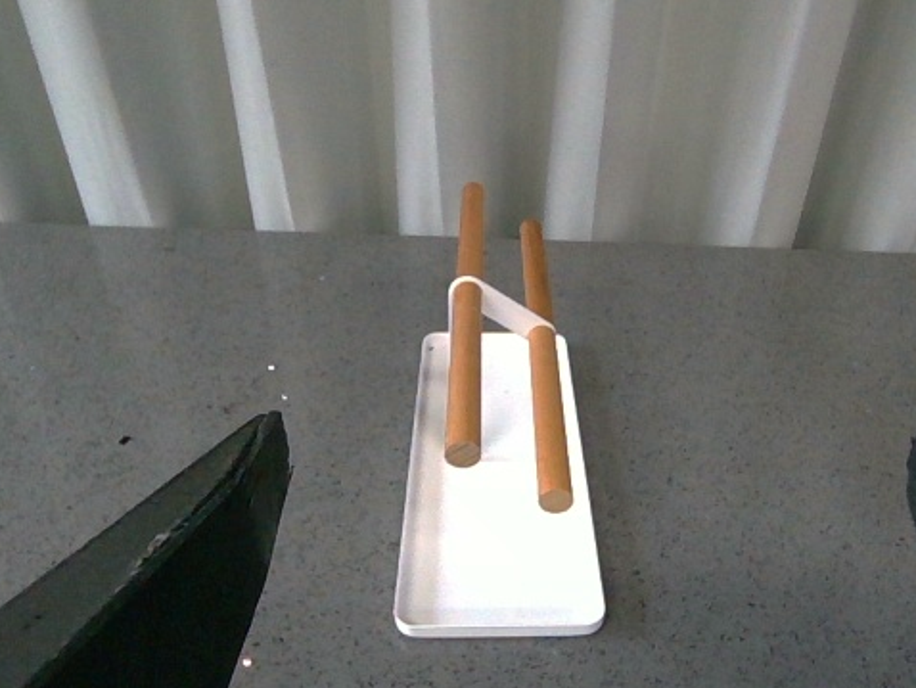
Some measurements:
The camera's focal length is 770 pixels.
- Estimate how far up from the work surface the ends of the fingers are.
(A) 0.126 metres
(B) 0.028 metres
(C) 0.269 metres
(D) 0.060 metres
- (C) 0.269 metres
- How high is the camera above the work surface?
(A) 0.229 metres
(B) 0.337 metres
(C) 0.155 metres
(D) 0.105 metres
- (B) 0.337 metres
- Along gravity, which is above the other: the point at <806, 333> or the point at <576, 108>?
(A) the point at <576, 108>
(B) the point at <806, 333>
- (A) the point at <576, 108>
